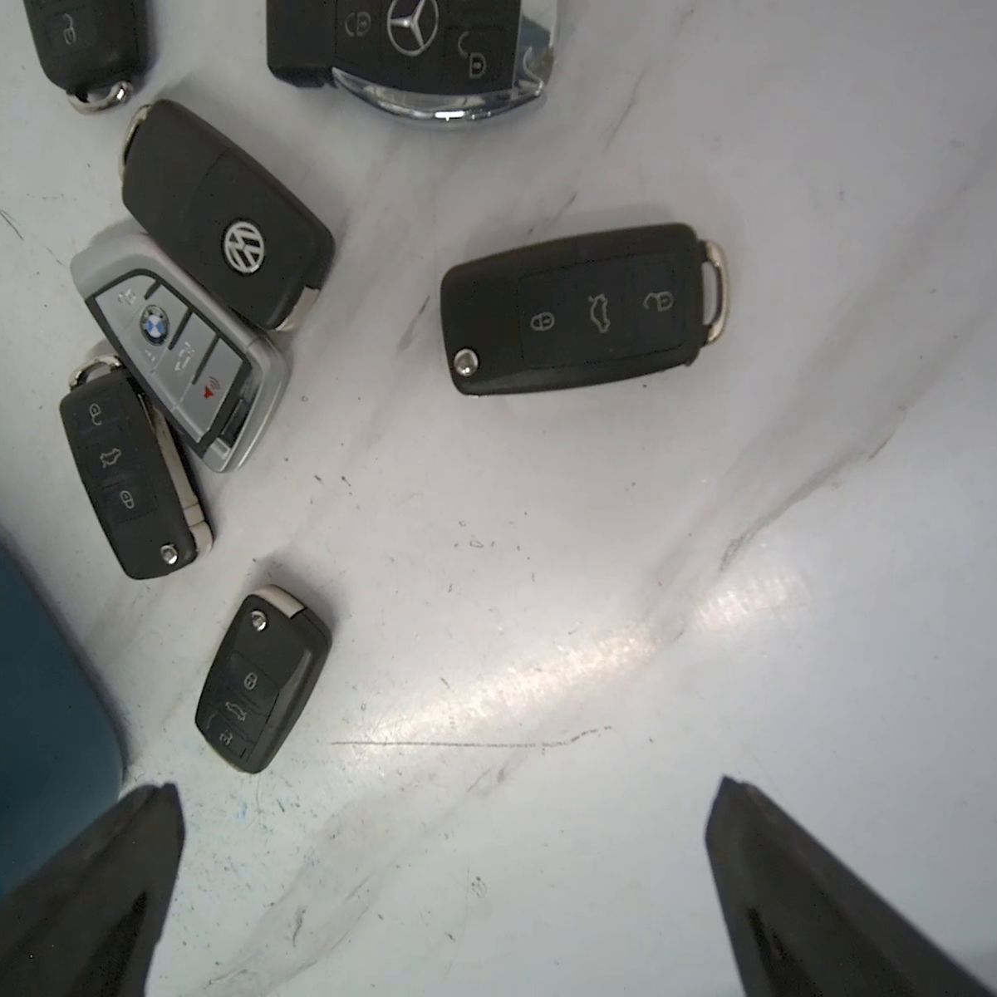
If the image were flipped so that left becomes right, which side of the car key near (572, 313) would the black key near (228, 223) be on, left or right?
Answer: Right.
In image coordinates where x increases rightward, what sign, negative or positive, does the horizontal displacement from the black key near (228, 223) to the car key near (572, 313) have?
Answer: Positive.
